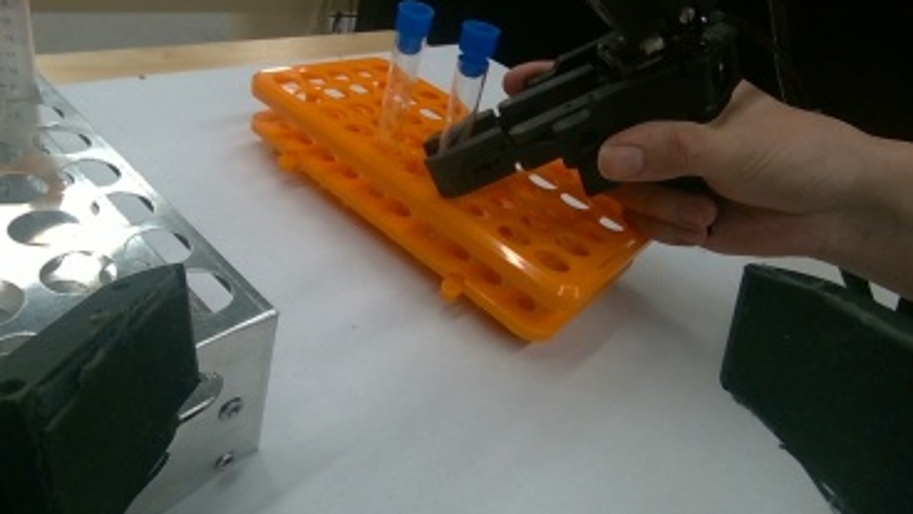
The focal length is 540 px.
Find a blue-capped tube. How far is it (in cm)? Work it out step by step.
Pixel: (480, 36)
Edge pixels: (458, 143), (482, 24)
Size in the image = √((482 − 458)² + (143 − 24)²) = 121 px
Real size ≈ 5.3 cm
Depth = focal length × real size / size in the image = 540 × 5.3 / 121 = 23.7 cm
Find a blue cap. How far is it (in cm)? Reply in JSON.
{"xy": [415, 18], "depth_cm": 24.2}
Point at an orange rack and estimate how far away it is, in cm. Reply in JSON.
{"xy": [527, 244], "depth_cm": 26.7}
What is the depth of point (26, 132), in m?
0.20
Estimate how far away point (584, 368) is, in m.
0.28
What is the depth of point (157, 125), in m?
0.36
